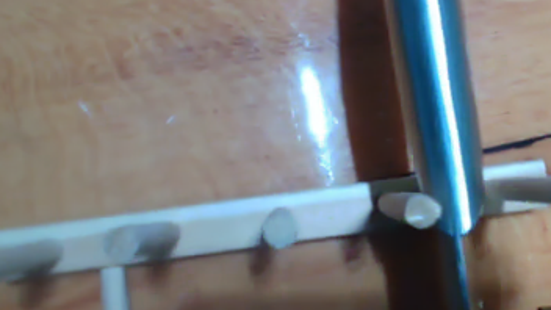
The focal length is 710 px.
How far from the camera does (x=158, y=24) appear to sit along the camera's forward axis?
0.296 metres

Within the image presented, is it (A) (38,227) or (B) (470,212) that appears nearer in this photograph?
(B) (470,212)

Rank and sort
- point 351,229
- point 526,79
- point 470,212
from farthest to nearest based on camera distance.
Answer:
point 526,79 → point 351,229 → point 470,212

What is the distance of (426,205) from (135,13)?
169mm

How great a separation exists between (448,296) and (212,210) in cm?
10.1

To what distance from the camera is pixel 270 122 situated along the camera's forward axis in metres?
0.292

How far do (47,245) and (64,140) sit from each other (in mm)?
47

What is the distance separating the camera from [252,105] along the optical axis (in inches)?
11.51

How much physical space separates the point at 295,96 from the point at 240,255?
0.069 m

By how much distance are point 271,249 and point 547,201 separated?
11.8 centimetres

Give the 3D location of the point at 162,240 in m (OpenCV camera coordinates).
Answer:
(-0.041, 0.031, 0.264)

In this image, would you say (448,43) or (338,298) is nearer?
(448,43)

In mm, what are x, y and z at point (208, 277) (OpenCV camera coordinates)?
(-27, 49, 286)

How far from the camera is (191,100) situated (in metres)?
0.293

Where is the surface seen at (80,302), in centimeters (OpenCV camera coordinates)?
(-7.6, 5.8, 28.6)

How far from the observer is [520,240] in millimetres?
285

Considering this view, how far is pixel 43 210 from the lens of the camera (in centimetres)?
29.0

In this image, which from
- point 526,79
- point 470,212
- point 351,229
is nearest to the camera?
point 470,212

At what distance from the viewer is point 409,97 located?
0.652 ft

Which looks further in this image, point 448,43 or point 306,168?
point 306,168

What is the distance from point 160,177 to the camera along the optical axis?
29.0cm

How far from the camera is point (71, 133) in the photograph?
29.2cm
